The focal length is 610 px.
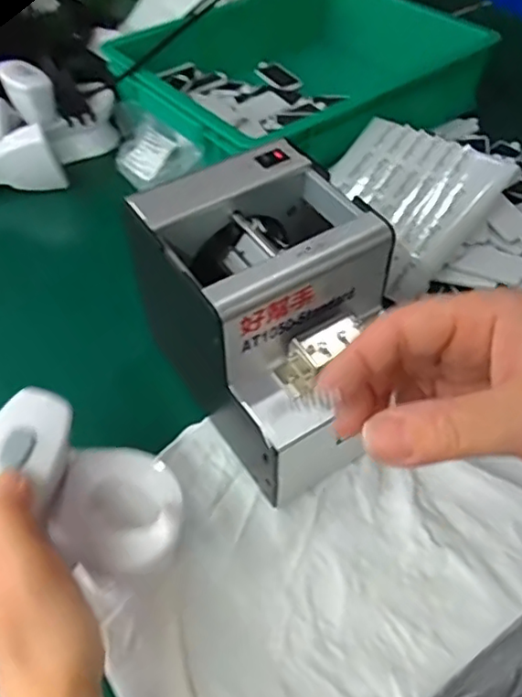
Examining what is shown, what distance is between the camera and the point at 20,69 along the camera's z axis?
1.925 feet

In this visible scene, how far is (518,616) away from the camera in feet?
1.191

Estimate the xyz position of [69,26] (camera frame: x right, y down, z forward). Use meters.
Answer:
(-0.252, -0.423, 0.806)

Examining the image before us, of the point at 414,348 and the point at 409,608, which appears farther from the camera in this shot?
the point at 409,608

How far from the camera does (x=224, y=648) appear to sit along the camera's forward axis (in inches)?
13.97

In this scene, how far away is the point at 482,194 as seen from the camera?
1.697 ft

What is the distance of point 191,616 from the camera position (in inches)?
14.32

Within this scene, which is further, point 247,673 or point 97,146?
point 97,146

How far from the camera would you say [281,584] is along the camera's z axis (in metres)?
0.377

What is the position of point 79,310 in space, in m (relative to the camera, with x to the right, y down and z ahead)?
(-0.205, -0.043, 0.689)

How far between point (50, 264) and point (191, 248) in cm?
32.6

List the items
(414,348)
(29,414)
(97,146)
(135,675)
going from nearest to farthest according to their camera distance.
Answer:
1. (414,348)
2. (29,414)
3. (135,675)
4. (97,146)

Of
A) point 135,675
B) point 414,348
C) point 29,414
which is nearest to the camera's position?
point 414,348

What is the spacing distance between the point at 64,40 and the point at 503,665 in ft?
2.700

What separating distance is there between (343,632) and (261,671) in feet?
0.174

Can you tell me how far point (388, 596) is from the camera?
371mm

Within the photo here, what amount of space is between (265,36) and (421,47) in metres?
0.186

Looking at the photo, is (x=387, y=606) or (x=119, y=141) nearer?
(x=387, y=606)

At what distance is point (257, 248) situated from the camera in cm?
39.3

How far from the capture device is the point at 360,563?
1.266 ft

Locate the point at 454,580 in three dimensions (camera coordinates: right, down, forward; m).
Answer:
(0.121, 0.145, 0.377)

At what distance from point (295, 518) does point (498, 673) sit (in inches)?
6.85

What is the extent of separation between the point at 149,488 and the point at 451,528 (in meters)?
0.199
